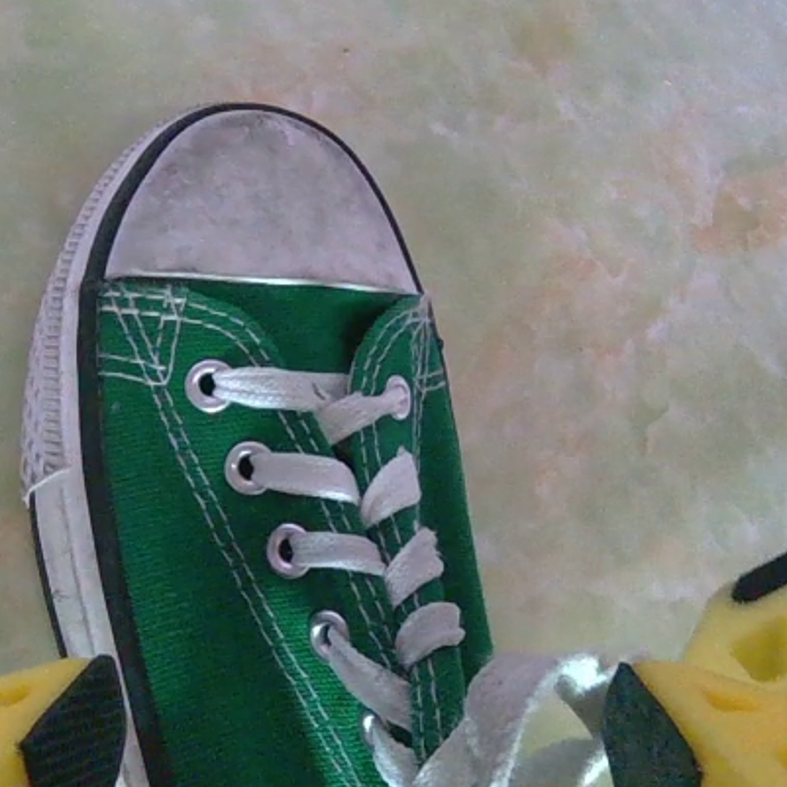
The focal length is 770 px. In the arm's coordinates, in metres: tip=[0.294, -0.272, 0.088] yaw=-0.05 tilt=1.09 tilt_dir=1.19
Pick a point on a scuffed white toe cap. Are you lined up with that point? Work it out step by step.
Scuffed white toe cap: at (250, 205)
Going straight down, the gripper lands at: (229, 691)
Error right in the image ≈ -0.011 m, ignoring height (the point only appears right of the landing spot because of the viewpoint)
Error up in the image ≈ 0.092 m
Image right, in the arm's axes = (cos(yaw), sin(yaw)) = (cos(-0.05), sin(-0.05)) = (0.999, -0.050)
Image up, in the arm's axes = (-sin(yaw), cos(yaw)) = (0.050, 0.999)
Move = error right × image right + error up × image up = -0.011 × (0.999, -0.050) + 0.092 × (0.050, 0.999) = (-0.006, 0.092) m
Goal = tip + move = (0.294, -0.272) + (-0.006, 0.092) = (0.288, -0.180) m
Distance to move = √((-0.006)² + 0.092²) = 0.092 m
Lined up (within 0.02 m)? 0.092 ≥ 0.02, so no
